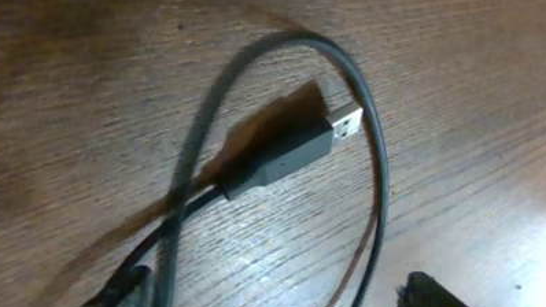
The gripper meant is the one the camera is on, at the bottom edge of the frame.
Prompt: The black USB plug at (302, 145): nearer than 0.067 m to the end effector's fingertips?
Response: yes

